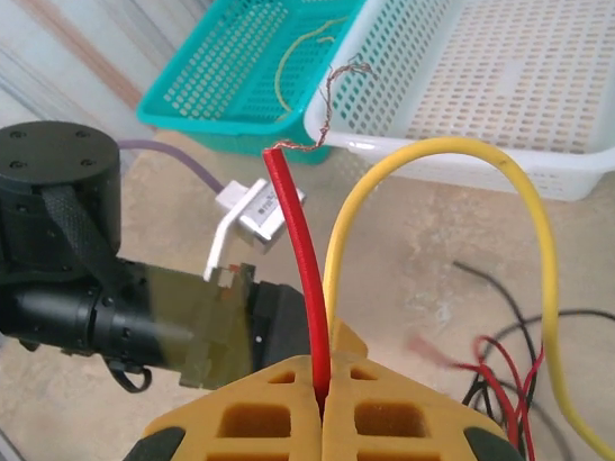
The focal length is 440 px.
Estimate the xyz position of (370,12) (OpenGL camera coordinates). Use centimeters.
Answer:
(6.4, 22.1, -43.9)

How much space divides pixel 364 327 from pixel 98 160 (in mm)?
263

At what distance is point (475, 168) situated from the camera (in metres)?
0.312

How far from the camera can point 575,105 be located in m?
0.392

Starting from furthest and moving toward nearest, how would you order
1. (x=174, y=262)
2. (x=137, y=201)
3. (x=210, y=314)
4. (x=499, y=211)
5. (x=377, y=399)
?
(x=137, y=201), (x=174, y=262), (x=499, y=211), (x=210, y=314), (x=377, y=399)

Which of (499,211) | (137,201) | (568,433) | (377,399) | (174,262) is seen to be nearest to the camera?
(377,399)

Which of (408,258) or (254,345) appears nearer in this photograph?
(254,345)

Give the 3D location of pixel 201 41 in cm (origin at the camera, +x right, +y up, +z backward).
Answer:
(-14.4, 25.8, -59.8)

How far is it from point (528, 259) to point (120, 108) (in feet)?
2.164

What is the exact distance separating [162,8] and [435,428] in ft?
2.747

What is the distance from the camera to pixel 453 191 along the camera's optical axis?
1.360 ft

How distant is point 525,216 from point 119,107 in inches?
25.31

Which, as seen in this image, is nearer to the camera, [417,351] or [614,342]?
[614,342]

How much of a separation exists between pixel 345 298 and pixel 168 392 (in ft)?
0.674

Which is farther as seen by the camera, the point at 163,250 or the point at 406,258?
the point at 163,250

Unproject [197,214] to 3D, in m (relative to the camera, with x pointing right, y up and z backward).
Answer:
(-0.140, 0.021, -0.567)

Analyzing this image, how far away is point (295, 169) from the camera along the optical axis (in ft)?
1.726

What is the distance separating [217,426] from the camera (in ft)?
0.218

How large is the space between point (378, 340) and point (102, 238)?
246 mm

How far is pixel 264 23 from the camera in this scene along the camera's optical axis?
2.179 ft

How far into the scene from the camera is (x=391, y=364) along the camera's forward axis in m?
0.363

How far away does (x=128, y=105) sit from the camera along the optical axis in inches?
29.27

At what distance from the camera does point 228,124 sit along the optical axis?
44.7cm
